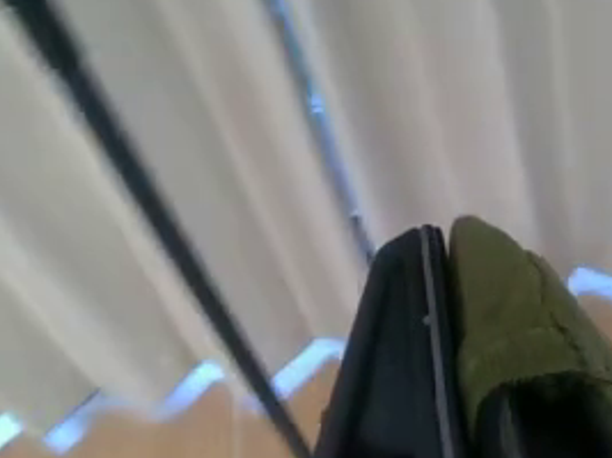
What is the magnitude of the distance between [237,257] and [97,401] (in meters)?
0.448

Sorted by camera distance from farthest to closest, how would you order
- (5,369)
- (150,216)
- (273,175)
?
(5,369) > (273,175) > (150,216)

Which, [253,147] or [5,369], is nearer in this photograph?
[253,147]

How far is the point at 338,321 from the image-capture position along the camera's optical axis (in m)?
1.103

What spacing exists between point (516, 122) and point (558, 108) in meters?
0.081

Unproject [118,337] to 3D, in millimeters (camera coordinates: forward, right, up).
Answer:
(1082, -262, -154)

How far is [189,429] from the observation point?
1.180 meters

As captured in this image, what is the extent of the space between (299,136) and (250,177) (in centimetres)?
12.4

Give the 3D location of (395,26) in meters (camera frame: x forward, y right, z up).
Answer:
(0.785, 0.094, 0.209)

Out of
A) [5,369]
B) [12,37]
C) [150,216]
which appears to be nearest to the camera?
[150,216]

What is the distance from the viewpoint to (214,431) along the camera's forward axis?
1.162 meters

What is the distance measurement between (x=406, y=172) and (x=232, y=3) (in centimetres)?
29.6

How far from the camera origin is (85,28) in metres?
0.747

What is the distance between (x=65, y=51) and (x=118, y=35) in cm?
32.0

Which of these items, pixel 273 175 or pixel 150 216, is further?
pixel 273 175

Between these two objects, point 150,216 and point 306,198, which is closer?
point 150,216

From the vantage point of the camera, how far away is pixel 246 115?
84.8cm

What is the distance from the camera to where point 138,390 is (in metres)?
1.161

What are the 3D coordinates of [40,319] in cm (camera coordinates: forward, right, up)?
(110.1, -37.3, -12.9)

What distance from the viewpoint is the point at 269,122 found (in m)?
0.829

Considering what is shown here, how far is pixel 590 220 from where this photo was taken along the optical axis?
3.247 ft

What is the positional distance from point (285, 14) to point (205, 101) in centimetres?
17.5

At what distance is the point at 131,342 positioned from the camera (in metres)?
1.098
